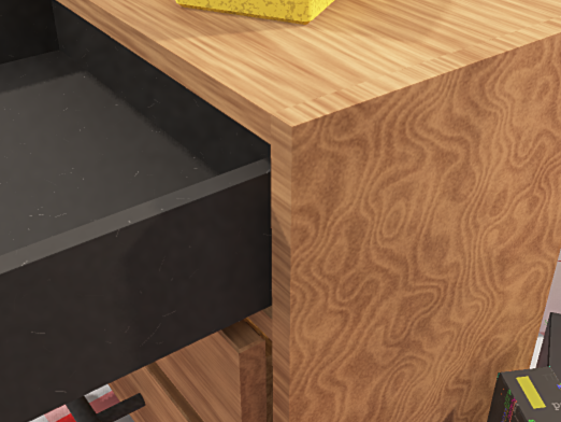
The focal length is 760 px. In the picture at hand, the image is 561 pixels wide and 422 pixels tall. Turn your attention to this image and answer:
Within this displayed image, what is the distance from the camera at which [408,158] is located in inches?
10.21

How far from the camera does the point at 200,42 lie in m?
0.27

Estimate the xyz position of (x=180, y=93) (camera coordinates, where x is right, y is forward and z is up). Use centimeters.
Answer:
(-4.7, 35.6, 5.5)

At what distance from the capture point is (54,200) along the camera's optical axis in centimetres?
33.3

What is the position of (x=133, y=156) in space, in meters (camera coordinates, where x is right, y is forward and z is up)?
(-0.071, 0.365, 0.026)

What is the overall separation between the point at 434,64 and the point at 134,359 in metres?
0.14

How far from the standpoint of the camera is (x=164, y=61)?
0.27 m

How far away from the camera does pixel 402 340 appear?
0.31m

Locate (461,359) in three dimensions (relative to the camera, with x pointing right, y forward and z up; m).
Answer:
(0.083, 0.353, -0.068)

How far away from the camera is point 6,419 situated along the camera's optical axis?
0.749ft

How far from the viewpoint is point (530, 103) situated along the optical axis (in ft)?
0.95

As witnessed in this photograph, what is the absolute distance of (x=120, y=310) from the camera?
236 millimetres

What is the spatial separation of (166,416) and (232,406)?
0.09 m

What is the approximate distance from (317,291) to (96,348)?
7.7 cm

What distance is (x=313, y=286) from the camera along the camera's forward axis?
0.854 feet
